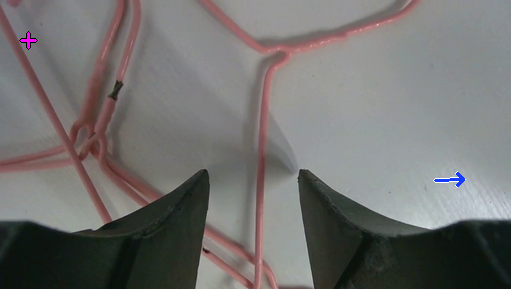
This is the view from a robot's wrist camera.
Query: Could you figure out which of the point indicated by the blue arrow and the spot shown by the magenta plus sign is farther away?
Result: The point indicated by the blue arrow, I'd say.
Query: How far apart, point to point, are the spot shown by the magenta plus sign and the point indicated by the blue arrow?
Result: About 271 millimeters apart.
